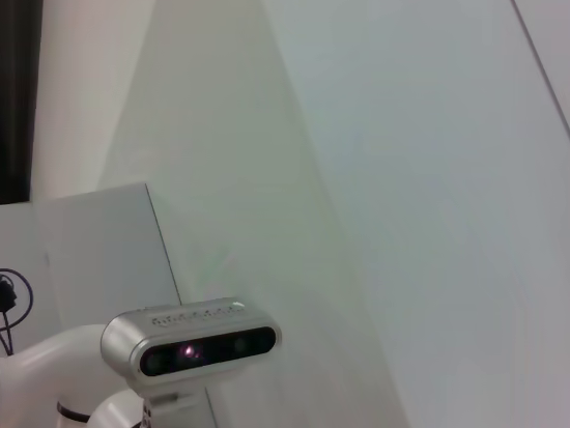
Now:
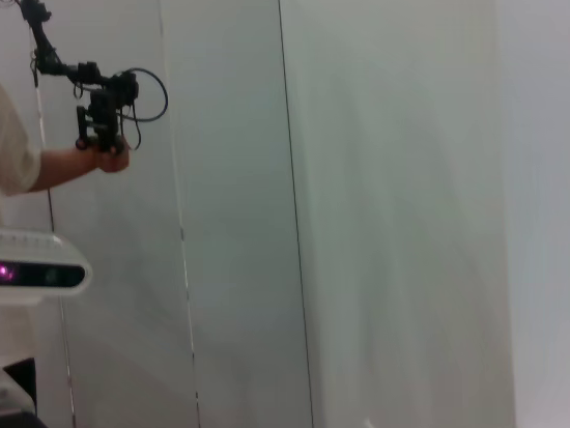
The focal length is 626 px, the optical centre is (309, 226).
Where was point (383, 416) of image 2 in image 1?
out of view
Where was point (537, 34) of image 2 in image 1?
[366, 204]
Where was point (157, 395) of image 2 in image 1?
out of view
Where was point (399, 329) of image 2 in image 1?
out of view
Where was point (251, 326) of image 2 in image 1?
out of view
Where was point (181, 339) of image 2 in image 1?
out of view
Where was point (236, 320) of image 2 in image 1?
out of view
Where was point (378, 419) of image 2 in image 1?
out of view
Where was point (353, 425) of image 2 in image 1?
out of view
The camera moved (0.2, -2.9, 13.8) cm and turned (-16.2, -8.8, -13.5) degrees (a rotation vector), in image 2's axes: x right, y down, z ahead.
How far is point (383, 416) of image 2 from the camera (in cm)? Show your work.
Same point in image 1: out of view, so can't triangulate
Estimated depth ≈ 144.9 cm
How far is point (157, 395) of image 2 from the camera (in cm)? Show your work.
Same point in image 1: out of view, so can't triangulate
Estimated depth ≈ 193.2 cm
